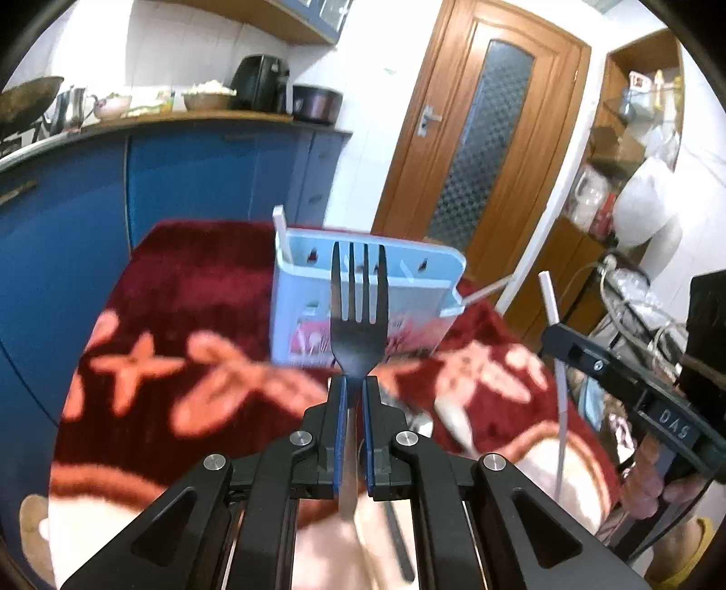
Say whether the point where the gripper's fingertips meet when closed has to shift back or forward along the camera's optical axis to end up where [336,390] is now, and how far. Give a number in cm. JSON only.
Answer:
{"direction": "back", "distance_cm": 2.4}

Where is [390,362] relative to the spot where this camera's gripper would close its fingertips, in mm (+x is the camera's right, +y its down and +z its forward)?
(36, 20, 159)

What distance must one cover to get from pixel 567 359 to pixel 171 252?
462 mm

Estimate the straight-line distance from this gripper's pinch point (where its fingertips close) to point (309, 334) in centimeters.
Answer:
10.8

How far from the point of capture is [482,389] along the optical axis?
0.938 feet

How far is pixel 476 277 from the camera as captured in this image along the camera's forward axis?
1.538m

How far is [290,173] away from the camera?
3.318ft

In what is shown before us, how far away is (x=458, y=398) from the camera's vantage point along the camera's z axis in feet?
0.877

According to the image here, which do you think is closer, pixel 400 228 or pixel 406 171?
pixel 406 171

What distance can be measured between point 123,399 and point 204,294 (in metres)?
0.160

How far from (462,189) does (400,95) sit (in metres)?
0.617

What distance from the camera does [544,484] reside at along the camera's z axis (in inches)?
7.49

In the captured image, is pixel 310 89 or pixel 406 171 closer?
pixel 310 89

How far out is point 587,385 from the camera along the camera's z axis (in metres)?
0.412

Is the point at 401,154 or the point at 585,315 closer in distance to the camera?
the point at 585,315

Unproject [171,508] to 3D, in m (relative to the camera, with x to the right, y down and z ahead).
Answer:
(-0.047, 0.050, 0.045)

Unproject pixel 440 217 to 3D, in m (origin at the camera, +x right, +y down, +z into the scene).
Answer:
(0.466, -0.516, 1.443)

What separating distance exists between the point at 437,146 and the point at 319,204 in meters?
0.715

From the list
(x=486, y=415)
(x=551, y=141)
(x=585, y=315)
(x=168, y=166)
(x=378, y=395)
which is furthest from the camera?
(x=551, y=141)

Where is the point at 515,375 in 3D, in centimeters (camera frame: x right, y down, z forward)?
(20.7, 8.4, 31.6)

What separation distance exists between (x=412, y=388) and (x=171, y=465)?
22.3 cm

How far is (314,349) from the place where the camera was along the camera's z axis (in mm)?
243

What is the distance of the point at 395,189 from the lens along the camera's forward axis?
4.679ft

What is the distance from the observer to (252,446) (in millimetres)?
178

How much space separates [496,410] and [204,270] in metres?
0.391

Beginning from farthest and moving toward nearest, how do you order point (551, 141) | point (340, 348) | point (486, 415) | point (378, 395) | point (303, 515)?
point (551, 141)
point (486, 415)
point (303, 515)
point (340, 348)
point (378, 395)

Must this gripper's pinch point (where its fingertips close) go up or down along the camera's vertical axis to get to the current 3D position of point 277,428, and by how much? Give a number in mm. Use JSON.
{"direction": "down", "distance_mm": 55}
